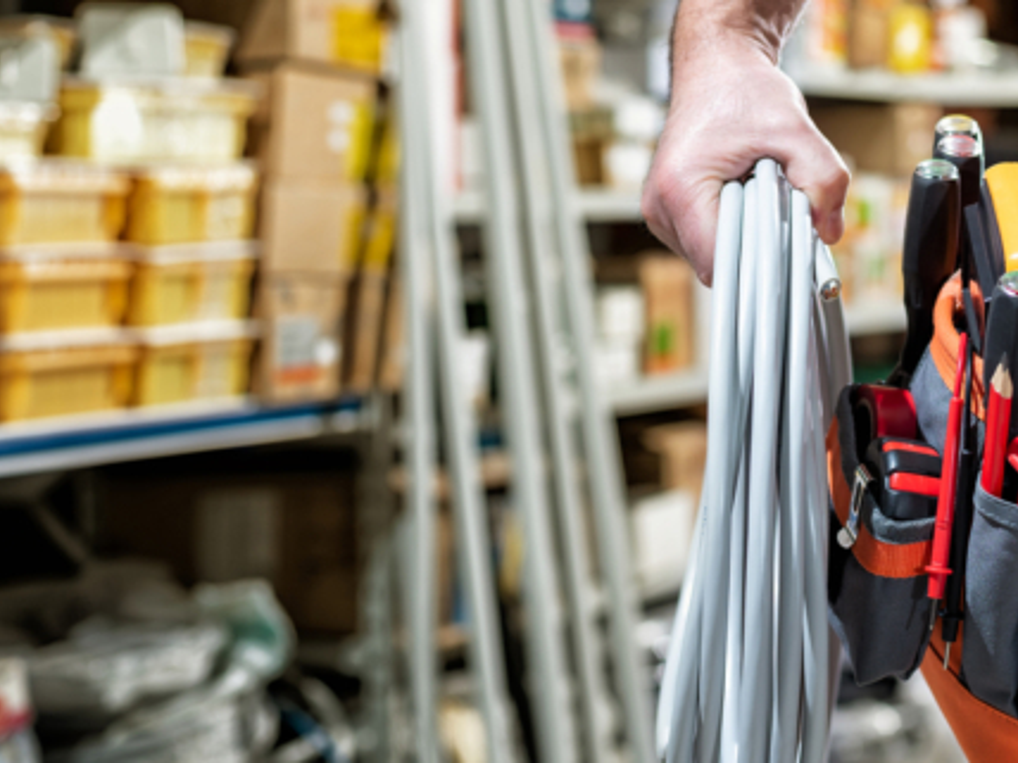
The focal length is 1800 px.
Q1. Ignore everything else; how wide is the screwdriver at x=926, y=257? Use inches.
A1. The screwdriver at x=926, y=257: about 1.2 in.

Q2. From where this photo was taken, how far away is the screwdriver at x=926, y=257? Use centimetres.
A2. The depth is 103.5 cm.

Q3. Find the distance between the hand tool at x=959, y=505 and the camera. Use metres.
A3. The depth is 0.992 m.

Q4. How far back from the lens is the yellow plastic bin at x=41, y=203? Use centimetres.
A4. I'd say 204.5 cm.

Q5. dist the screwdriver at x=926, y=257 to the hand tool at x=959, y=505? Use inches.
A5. Looks like 5.8 in.

